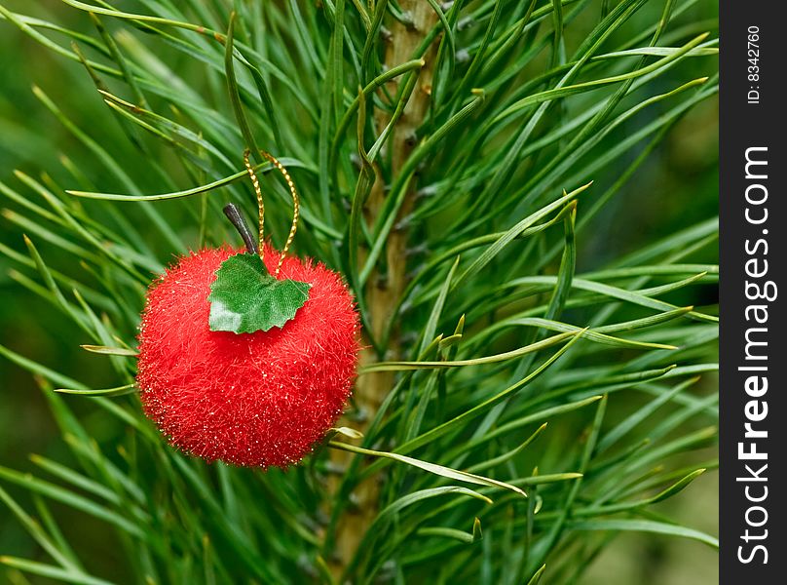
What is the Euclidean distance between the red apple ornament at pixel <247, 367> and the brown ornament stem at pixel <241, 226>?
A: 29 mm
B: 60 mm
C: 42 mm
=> A
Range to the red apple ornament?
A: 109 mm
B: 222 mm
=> B
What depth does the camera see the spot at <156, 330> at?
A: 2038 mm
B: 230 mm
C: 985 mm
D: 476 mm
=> B
